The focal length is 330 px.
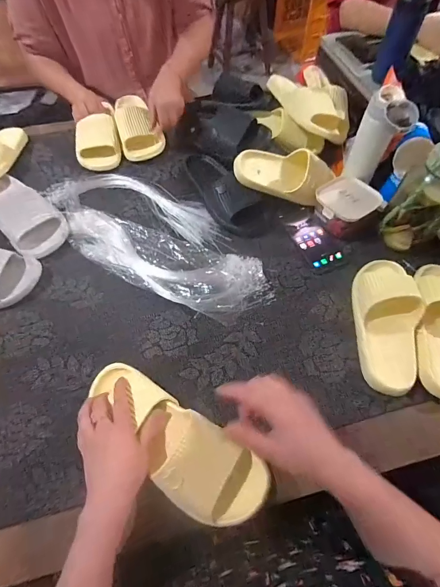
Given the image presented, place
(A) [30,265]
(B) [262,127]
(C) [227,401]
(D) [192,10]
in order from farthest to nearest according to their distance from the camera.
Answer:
1. (D) [192,10]
2. (B) [262,127]
3. (A) [30,265]
4. (C) [227,401]

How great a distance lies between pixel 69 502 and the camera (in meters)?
0.44

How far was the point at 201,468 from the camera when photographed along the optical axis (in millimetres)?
399

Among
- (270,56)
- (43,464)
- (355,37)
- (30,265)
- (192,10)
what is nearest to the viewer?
(43,464)

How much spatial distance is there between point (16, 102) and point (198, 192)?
206.4 centimetres

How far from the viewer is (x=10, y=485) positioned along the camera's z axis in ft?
1.48

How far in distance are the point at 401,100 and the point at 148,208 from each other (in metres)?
0.52

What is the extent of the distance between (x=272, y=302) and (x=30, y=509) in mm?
471

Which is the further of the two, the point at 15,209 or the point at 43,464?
the point at 15,209

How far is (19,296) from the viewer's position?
59.8 cm

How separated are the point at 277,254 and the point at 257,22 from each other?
2.22 m

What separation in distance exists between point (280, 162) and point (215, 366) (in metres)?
0.45

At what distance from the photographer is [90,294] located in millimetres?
613

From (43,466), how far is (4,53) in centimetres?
237.8

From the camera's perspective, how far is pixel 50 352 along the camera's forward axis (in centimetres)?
56.1

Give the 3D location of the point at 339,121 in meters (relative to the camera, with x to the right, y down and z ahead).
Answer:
(0.285, -0.409, 0.773)

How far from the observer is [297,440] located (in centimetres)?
35.7

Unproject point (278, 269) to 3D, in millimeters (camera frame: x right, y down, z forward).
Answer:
(117, -47, 645)

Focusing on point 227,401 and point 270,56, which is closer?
point 227,401

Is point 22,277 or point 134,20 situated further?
point 134,20

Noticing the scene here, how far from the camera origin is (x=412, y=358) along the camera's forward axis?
1.725ft

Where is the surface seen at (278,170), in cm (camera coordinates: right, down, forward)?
(12.4, -26.0, 68.5)

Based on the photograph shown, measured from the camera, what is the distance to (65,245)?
66.6 cm
